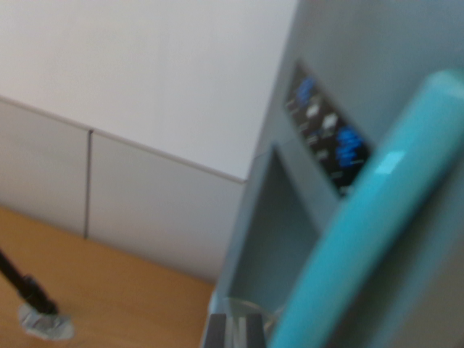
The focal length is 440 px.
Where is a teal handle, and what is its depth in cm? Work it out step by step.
Pixel: (396, 179)
Opposite edges: (350, 197), (399, 232)
Size in pixels = √((399 - 350)² + (232 - 197)²) = 60 px
Physical size ≈ 2.1 cm
Distance from the camera = focal length · physical size / size in pixels = 440 · 2.1 / 60 = 15.4 cm
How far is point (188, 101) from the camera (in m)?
0.521
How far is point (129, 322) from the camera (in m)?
0.556
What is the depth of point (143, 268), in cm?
63.2
